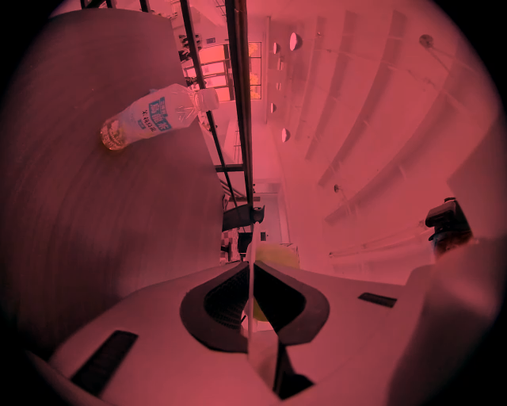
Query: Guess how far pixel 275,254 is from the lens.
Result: about 4.9 in
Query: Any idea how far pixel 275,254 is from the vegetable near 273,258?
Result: about 0.2 in
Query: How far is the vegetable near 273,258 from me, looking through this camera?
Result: about 4.8 in
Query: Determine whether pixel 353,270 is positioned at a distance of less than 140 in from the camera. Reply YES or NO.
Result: YES
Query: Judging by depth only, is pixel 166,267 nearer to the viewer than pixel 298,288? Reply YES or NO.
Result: NO
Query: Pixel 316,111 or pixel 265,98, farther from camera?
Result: pixel 265,98
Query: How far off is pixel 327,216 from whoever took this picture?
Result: about 129.0 in
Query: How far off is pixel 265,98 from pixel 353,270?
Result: about 305.2 in
